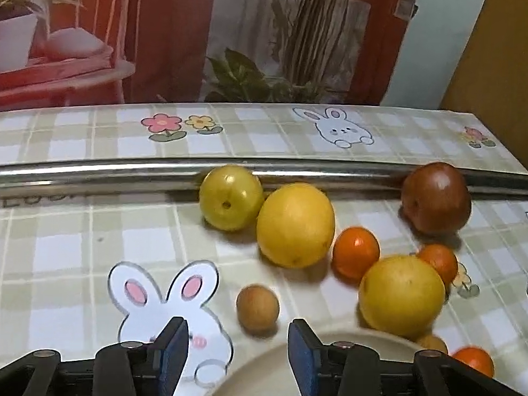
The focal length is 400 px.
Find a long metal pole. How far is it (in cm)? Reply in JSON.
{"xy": [116, 179], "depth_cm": 29.4}
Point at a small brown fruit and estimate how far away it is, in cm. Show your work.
Location: (257, 309)
Opposite edges: (236, 310), (279, 310)
Apparent span = 279 - 236 = 43 px
Physical span ≈ 2.6 cm
Distance from the camera = focal length · physical span / apparent span = 400 · 2.6 / 43 = 24.2 cm
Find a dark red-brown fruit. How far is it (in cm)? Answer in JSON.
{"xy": [436, 198], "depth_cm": 30.2}
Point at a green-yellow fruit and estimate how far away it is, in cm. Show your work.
Location: (231, 198)
Opposite edges: (216, 229), (243, 167)
Apparent span = √((243 - 216)² + (229 - 167)²) = 68 px
Physical span ≈ 4.8 cm
Distance from the camera = focal length · physical span / apparent span = 400 · 4.8 / 68 = 28.2 cm
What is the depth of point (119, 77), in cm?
56.5
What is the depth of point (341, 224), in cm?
32.9
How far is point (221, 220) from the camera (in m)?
0.28
